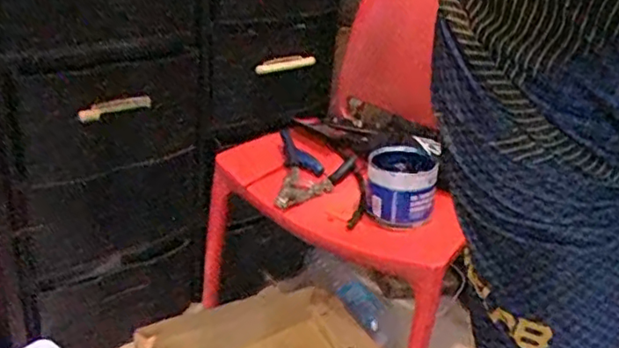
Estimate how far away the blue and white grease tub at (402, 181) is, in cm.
91.7
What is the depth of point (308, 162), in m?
0.991
